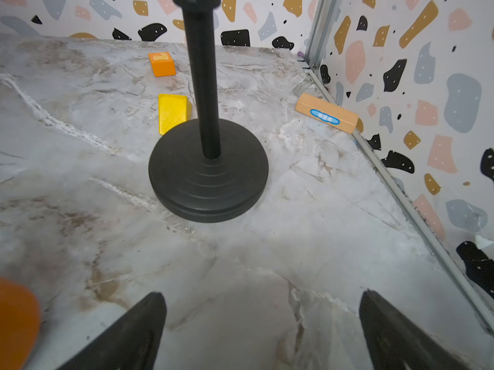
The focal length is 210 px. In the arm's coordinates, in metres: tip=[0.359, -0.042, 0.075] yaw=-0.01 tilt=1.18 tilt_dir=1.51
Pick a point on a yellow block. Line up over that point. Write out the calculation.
Yellow block: at (174, 104)
Going straight down, the gripper lands at: (253, 325)
Offset right in the image ~ -0.099 m
Offset up in the image ~ 0.186 m
Image right, in the arm's axes = (cos(yaw), sin(yaw)) = (cos(-0.01), sin(-0.01)) = (1.000, -0.010)
Image up, in the arm's axes = (-sin(yaw), cos(yaw)) = (0.010, 1.000)
Move = offset right * image right + offset up * image up = -0.099 * (1.000, -0.010) + 0.186 * (0.010, 1.000) = (-0.097, 0.187) m
New position = tip + move = (0.359, -0.042) + (-0.097, 0.187) = (0.262, 0.145) m
Length of the move = sqrt((-0.097)**2 + 0.187**2) = 0.211 m
Lined up to begin with (within 0.02 m)? 0.211 >= 0.02, so no
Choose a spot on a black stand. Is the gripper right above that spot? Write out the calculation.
Black stand: at (209, 170)
Going straight down, the gripper lands at: (253, 325)
Offset right in the image ~ -0.047 m
Offset up in the image ~ 0.107 m
Image right, in the arm's axes = (cos(yaw), sin(yaw)) = (cos(-0.01), sin(-0.01)) = (1.000, -0.010)
Image up, in the arm's axes = (-sin(yaw), cos(yaw)) = (0.010, 1.000)
Move = offset right * image right + offset up * image up = -0.047 * (1.000, -0.010) + 0.107 * (0.010, 1.000) = (-0.046, 0.107) m
New position = tip + move = (0.359, -0.042) + (-0.046, 0.107) = (0.313, 0.065) m
Length of the move = sqrt((-0.046)**2 + 0.107**2) = 0.116 m
Lined up (within 0.02 m)? 0.116 >= 0.02, so no
